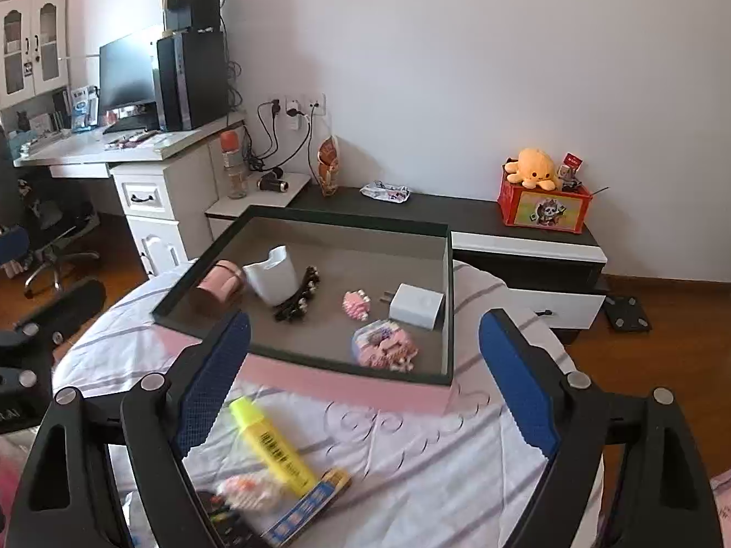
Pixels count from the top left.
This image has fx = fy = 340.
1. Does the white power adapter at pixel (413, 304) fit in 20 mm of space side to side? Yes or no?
no
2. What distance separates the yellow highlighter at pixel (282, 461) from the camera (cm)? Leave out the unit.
20.4
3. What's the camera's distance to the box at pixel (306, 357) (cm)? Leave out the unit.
24.6
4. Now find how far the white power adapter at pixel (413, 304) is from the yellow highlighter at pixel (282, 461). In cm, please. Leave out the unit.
20.2
